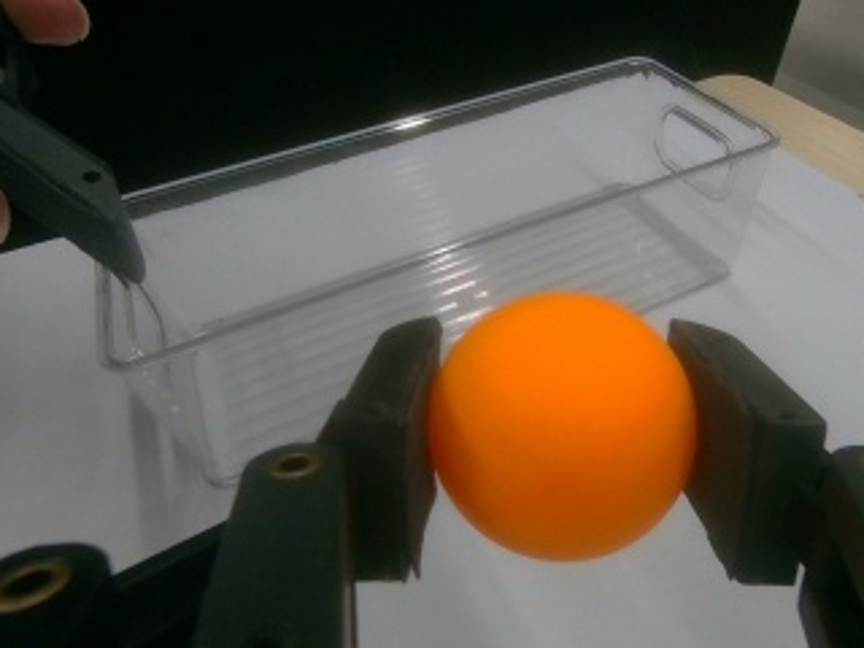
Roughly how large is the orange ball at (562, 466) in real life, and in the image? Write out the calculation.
Actual size ≈ 3.6 cm
Endpoints: (562, 295), (562, 560)
Size in the image = 560 - 295 = 265 px
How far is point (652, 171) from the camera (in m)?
0.322
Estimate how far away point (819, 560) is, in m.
0.066
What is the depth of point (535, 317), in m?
0.080
